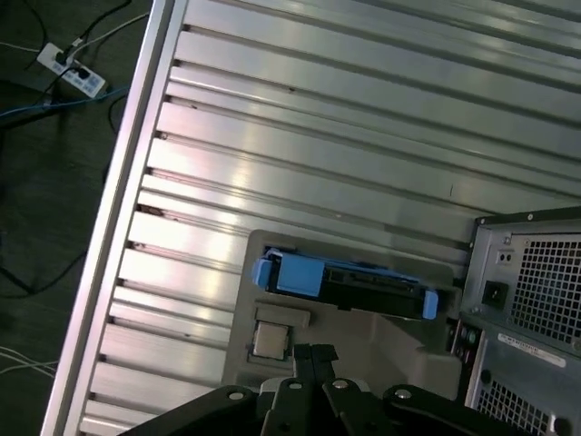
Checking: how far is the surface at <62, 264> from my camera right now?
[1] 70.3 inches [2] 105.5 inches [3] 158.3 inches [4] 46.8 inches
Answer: 4
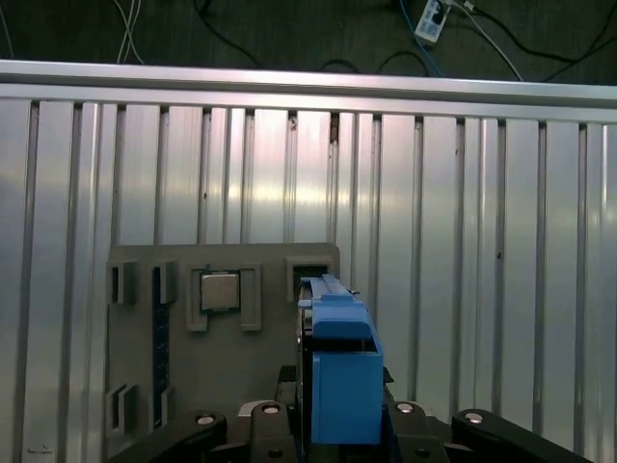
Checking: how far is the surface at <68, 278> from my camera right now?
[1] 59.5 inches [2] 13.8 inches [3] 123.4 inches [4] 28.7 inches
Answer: 2
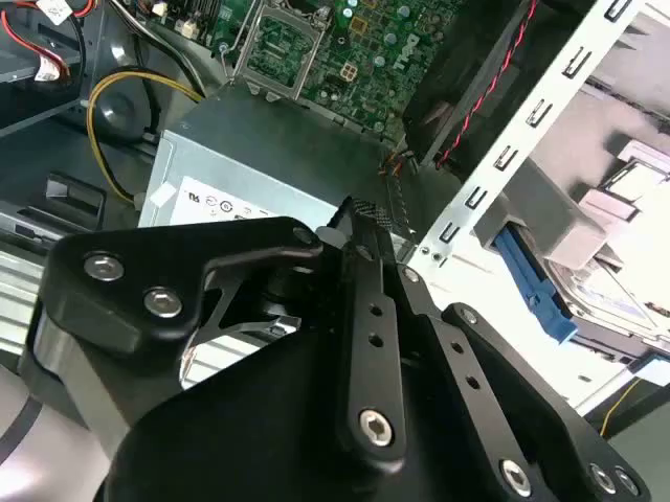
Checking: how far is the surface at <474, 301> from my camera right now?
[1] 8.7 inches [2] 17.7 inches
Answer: 2
